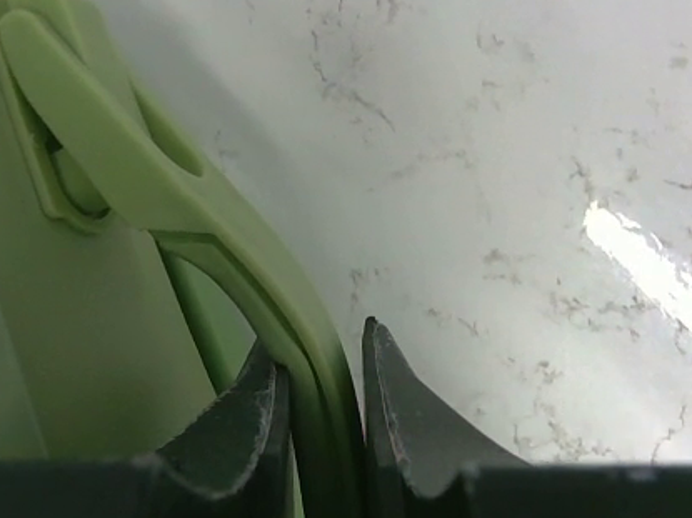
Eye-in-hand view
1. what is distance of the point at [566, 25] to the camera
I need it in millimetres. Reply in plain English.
Its depth is about 166 millimetres.
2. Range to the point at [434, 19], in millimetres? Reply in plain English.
Estimated at 174 millimetres.
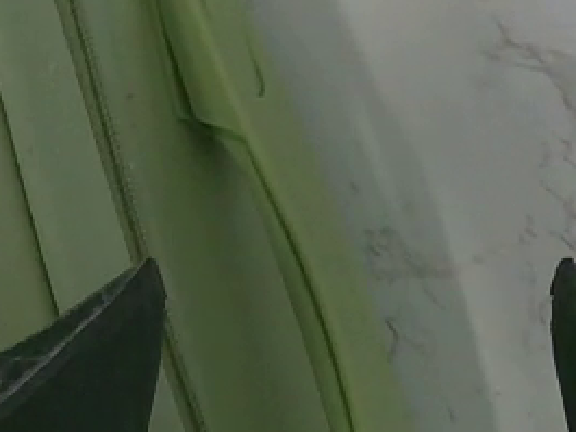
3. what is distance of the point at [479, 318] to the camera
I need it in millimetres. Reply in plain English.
Its depth is about 264 millimetres.
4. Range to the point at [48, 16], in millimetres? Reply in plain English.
Estimated at 190 millimetres.
